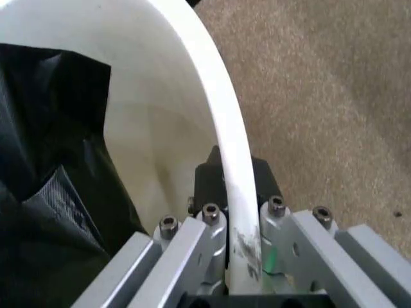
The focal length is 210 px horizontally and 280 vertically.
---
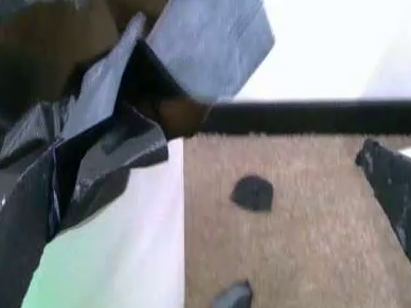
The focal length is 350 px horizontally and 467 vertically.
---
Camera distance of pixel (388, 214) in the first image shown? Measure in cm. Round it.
Roughly 27 cm

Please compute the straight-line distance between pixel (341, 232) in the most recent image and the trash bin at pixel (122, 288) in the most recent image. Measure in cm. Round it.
Roughly 34 cm

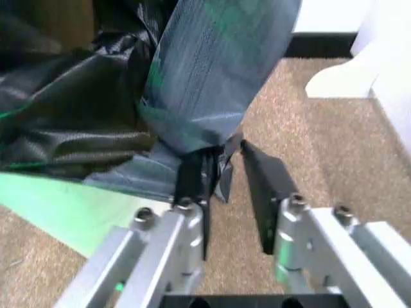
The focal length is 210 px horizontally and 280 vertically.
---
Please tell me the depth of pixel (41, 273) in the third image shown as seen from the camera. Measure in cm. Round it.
Roughly 31 cm

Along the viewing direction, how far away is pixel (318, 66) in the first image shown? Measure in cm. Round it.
Roughly 34 cm

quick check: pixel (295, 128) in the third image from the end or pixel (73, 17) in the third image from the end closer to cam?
Pixel (73, 17) in the third image from the end

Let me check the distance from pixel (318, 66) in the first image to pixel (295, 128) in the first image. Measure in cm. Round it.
Roughly 9 cm

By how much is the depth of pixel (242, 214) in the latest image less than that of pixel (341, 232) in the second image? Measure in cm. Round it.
14 cm

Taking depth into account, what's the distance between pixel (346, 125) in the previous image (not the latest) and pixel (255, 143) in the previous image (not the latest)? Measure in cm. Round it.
Roughly 16 cm

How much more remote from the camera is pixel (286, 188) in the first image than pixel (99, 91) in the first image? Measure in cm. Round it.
Roughly 12 cm

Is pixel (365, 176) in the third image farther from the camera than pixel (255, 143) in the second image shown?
No

